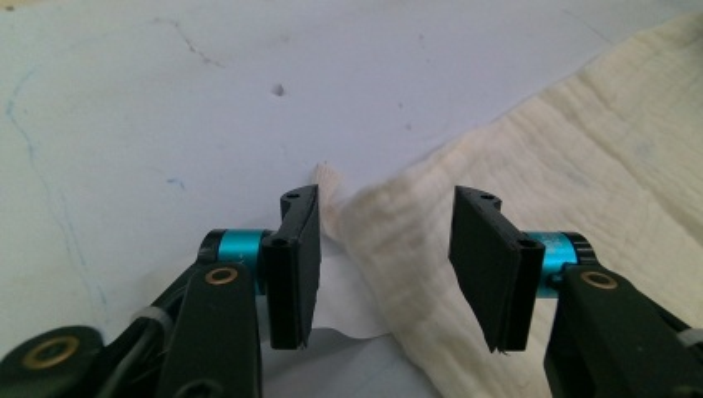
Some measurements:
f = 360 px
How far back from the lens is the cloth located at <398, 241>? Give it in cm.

13.2

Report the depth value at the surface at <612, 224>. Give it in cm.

15.1

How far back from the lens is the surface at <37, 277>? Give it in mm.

108

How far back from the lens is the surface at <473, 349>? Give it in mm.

117

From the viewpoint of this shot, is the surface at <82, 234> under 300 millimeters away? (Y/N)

Y

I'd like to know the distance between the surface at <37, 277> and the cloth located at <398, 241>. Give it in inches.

4.5

